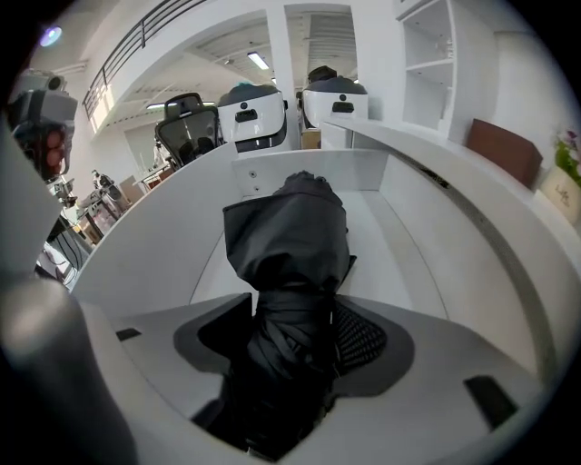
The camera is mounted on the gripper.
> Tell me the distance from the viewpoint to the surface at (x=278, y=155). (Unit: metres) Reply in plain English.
The estimated depth of the surface at (x=278, y=155) from the camera is 0.23m.
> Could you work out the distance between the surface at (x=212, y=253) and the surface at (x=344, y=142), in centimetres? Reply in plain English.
A straight line from the surface at (x=212, y=253) to the surface at (x=344, y=142) would be 30cm long.
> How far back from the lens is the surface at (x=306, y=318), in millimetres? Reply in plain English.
The camera is separated from the surface at (x=306, y=318) by 82mm.
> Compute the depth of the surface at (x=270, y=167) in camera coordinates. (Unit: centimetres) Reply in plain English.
The distance between the lens and the surface at (x=270, y=167) is 24cm.
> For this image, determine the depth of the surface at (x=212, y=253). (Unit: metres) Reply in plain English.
The distance between the lens and the surface at (x=212, y=253) is 0.18m.
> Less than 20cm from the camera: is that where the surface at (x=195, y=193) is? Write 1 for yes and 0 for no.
1
